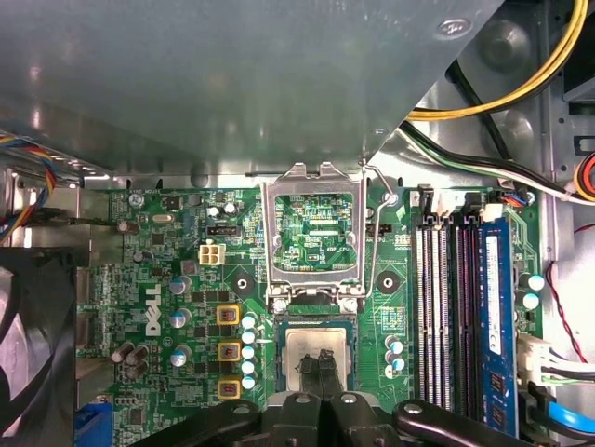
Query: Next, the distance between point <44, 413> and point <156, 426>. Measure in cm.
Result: The distance is about 6.7 centimetres.
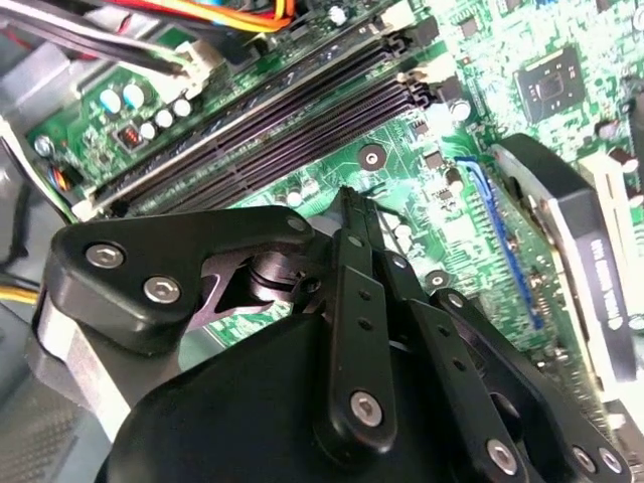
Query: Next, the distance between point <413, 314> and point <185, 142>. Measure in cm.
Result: The distance is about 10.4 centimetres.
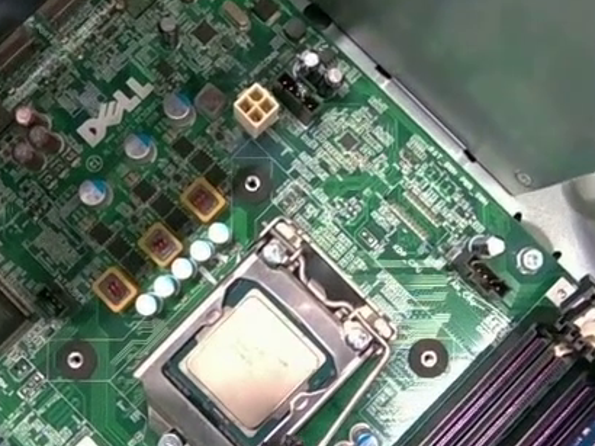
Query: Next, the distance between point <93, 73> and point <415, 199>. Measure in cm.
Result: The distance is about 10.8 centimetres.
